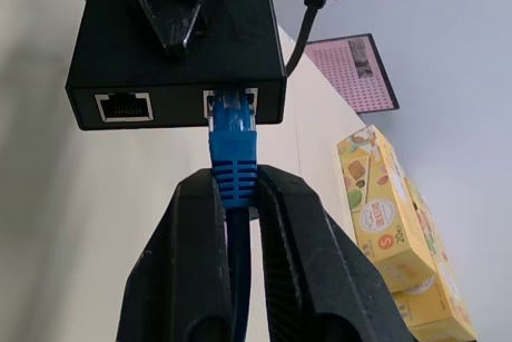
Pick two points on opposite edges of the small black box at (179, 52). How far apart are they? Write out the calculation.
Physical size ≈ 5.7 cm
Edge pixels: (73, 57), (279, 49)
Size in pixels = √((279 - 73)² + (57 - 49)²) = 206 px
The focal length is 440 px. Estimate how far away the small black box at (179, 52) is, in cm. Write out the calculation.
Depth = focal length × physical size / size in pixels = 440 × 5.7 / 206 = 12.2 cm
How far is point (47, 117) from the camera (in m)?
0.249
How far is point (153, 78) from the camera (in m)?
0.112
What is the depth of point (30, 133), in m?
0.235
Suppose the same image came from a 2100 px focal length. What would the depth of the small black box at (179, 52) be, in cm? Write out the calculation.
Depth = focal length × physical size / size in pixels = 2100 × 5.7 / 206 = 58.1 cm
